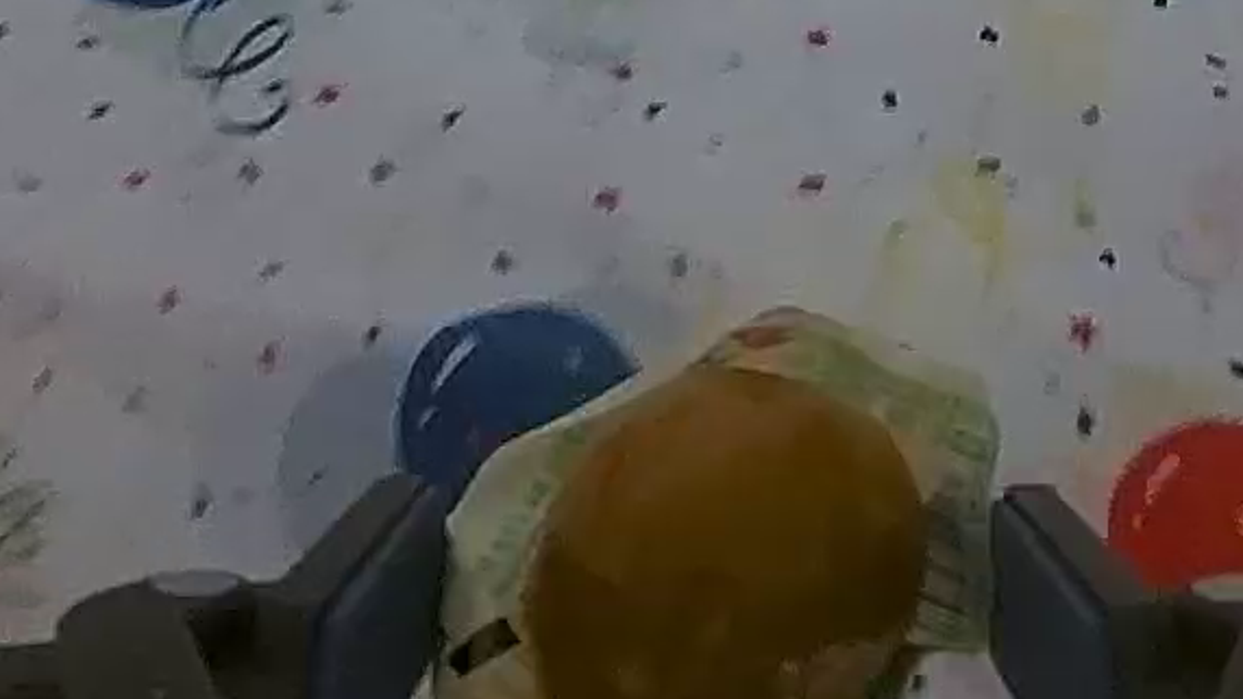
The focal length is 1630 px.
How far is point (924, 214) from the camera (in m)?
0.269
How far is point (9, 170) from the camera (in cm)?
26.0
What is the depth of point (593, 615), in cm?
14.3
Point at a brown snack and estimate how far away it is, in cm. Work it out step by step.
Position in the image: (730, 556)
Edge pixels: (541, 536), (892, 664)
Size in the image = √((892 - 541)² + (664 - 536)²) = 374 px
Actual size ≈ 3.5 cm
Distance from the camera = focal length × actual size / size in the image = 1630 × 3.5 / 374 = 15.3 cm
